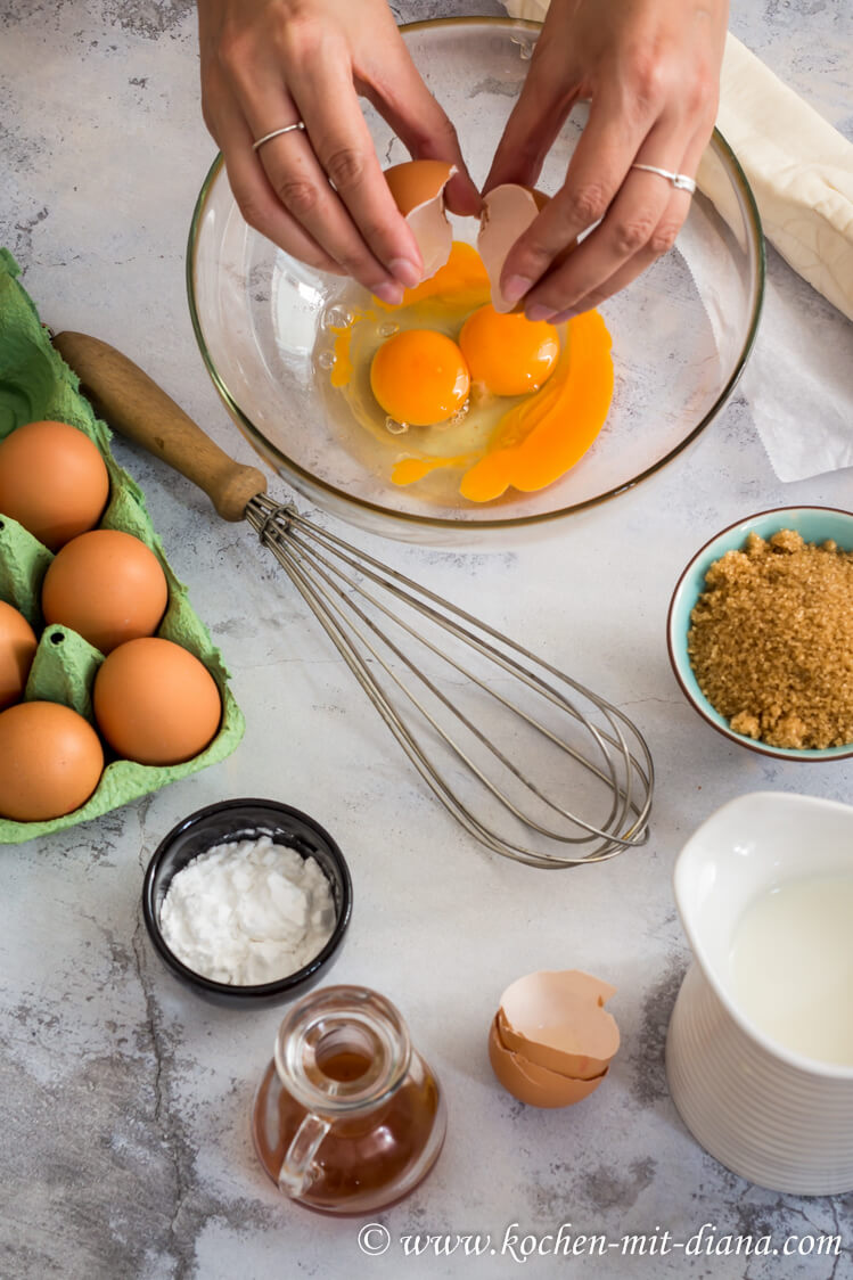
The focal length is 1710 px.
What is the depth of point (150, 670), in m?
0.563
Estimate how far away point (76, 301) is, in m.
0.685
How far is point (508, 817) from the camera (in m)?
0.603
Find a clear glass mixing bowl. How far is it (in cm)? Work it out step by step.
Pixel: (644, 320)
Edges: (203, 351), (761, 285)
Apparent span = √((761 - 203)² + (351 - 285)²) = 562 px
True span ≈ 19.9 cm
Depth = focal length · true span / apparent span = 1710 · 19.9 / 562 = 60.5 cm
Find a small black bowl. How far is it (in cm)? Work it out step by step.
Pixel: (247, 828)
Edges: (227, 801), (270, 1002)
Apparent span = √((270 - 227)² + (1002 - 801)²) = 206 px
True span ≈ 6.9 cm
Depth = focal length · true span / apparent span = 1710 · 6.9 / 206 = 57.3 cm
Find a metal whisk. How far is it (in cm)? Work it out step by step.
Pixel: (423, 661)
Edges: (54, 338), (633, 845)
Apparent span = √((633 - 54)² + (845 - 338)²) = 770 px
True span ≈ 27.8 cm
Depth = focal length · true span / apparent span = 1710 · 27.8 / 770 = 61.7 cm
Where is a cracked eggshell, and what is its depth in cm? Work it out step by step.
Pixel: (505, 230)
Edges: (492, 305), (515, 183)
Apparent span = √((515 - 492)² + (305 - 183)²) = 124 px
True span ≈ 4.1 cm
Depth = focal length · true span / apparent span = 1710 · 4.1 / 124 = 56.5 cm
